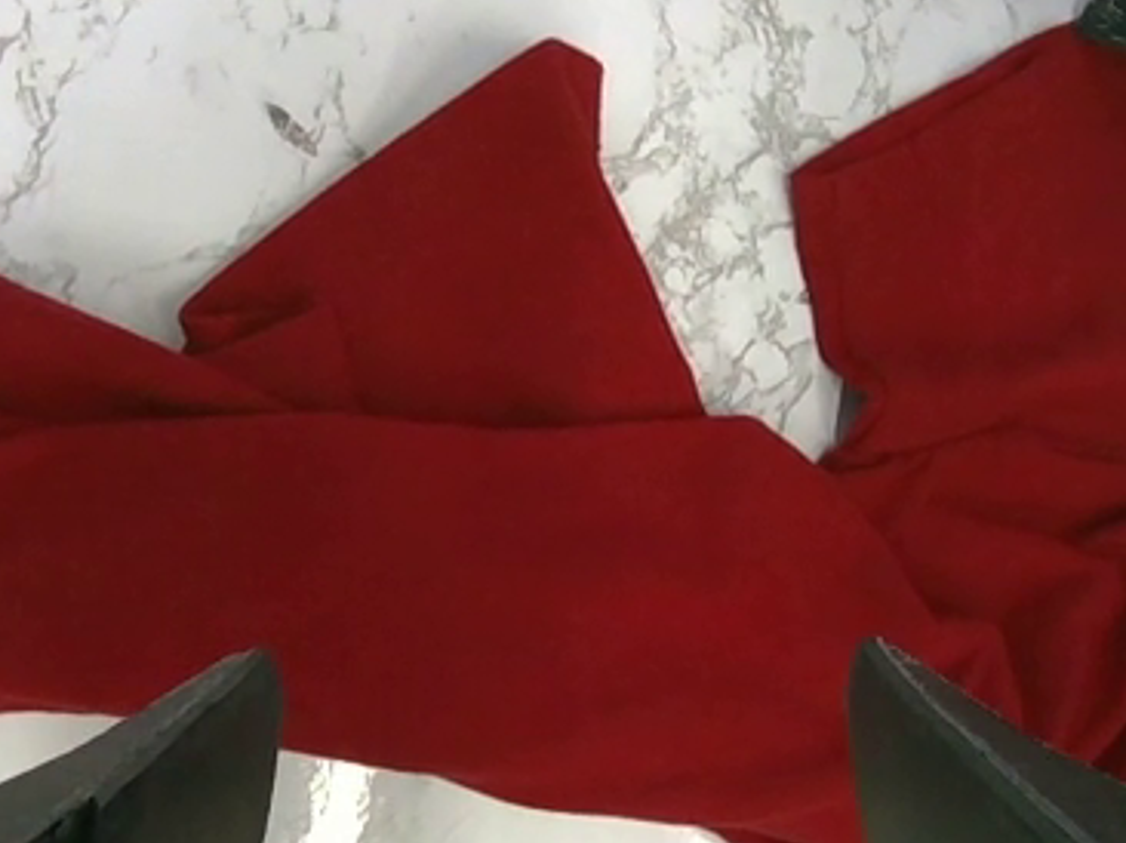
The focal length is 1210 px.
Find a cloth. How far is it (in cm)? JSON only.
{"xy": [426, 469], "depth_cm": 30.3}
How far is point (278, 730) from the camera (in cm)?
14.8
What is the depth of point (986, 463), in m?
0.402
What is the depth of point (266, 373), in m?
0.298
